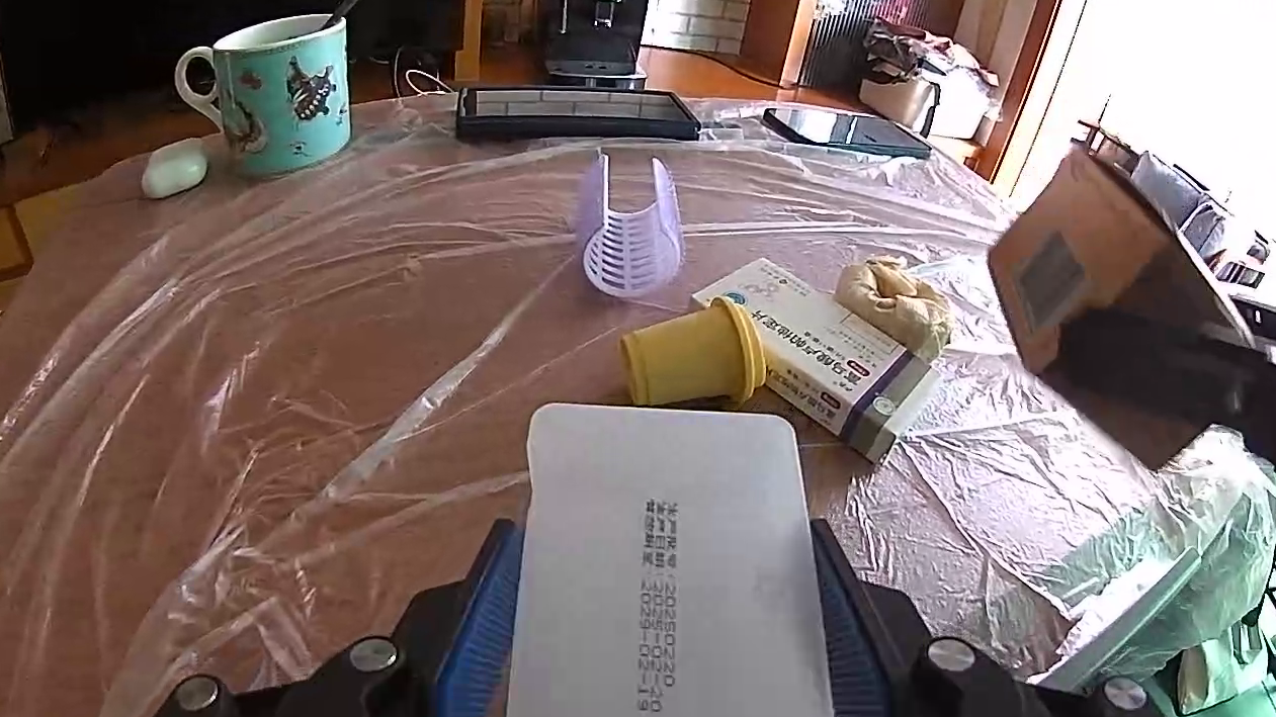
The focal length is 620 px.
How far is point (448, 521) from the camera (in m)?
0.168
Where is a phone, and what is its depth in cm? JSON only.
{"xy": [844, 130], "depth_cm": 45.7}
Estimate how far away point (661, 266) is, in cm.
24.1
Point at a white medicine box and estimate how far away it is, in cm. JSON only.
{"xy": [825, 358], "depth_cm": 22.1}
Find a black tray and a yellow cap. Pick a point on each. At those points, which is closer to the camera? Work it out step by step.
Black tray: at (578, 111), depth ≈ 36.8 cm
Yellow cap: at (696, 363), depth ≈ 20.0 cm
Compare the depths: 20.0 < 36.8
Answer: yellow cap
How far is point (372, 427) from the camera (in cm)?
18.6
